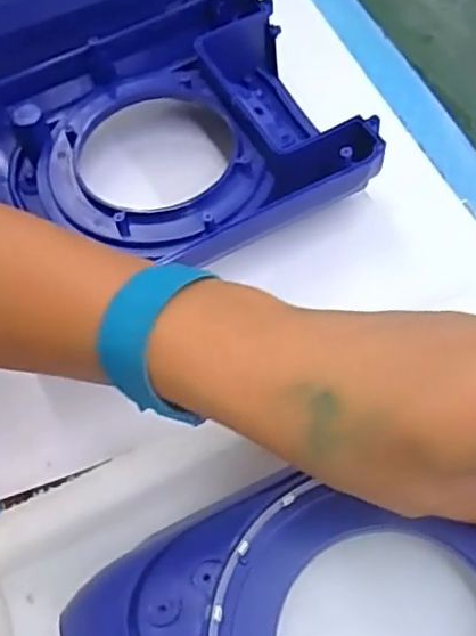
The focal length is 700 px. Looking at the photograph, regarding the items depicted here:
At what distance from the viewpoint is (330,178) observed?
38.2cm

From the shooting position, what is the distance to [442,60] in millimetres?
520

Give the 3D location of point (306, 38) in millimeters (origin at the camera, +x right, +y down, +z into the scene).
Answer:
(60, -240, 616)

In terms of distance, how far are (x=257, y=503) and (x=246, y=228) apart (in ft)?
0.527

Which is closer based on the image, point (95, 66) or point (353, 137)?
point (353, 137)

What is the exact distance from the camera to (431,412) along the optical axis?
0.724 ft

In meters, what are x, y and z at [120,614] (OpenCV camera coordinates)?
(-0.046, 0.117, 0.274)

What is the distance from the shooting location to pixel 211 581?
0.885ft

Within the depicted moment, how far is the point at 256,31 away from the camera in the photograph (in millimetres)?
465

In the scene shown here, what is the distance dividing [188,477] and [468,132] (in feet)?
0.985

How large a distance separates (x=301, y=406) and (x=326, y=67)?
48.4 centimetres

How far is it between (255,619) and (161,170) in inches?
11.82

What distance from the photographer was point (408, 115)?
1.548 ft

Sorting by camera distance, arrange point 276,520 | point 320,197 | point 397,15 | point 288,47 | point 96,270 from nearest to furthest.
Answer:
point 96,270 → point 276,520 → point 320,197 → point 397,15 → point 288,47

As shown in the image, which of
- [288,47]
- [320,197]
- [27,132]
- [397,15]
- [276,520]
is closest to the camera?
[276,520]

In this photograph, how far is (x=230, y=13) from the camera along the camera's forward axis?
18.20 inches

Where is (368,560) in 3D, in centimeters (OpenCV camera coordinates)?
(5.5, 10.3, 29.4)

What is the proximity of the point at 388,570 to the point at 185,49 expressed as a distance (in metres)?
0.355

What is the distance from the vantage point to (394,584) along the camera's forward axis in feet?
0.951

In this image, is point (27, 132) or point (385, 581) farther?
point (27, 132)

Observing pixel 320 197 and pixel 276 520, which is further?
pixel 320 197

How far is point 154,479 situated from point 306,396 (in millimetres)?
119

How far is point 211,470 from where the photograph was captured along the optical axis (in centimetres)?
32.1
